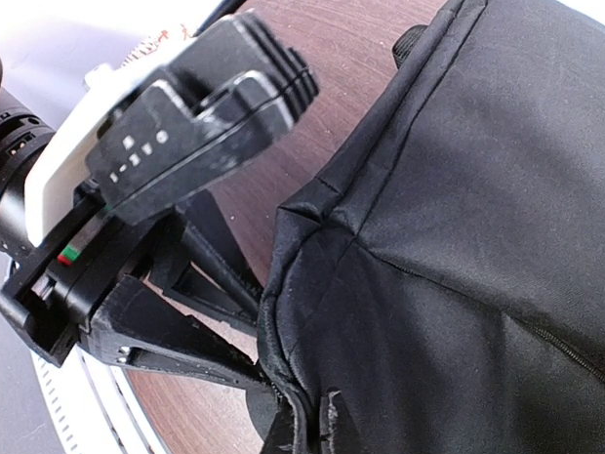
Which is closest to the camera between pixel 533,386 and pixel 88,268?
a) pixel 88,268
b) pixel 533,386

a

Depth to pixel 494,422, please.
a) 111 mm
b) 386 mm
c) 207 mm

a

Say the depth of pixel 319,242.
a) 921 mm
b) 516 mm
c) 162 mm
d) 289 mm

c

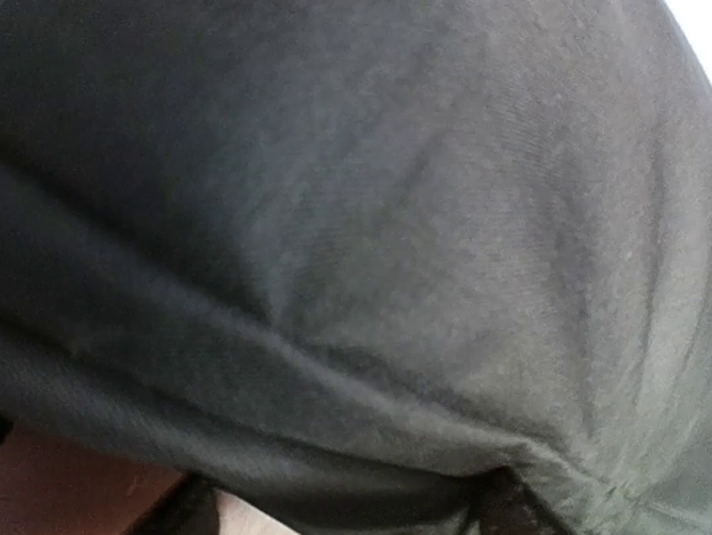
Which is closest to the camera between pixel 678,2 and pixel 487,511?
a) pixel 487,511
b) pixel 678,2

a

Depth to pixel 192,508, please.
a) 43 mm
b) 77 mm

b

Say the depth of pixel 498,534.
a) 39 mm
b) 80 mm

b

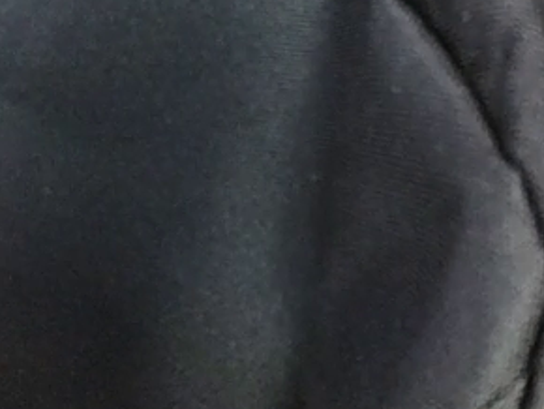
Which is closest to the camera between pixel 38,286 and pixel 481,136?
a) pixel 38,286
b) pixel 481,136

b

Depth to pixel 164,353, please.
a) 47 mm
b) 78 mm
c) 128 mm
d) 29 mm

c

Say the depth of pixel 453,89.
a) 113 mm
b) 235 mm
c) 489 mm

a

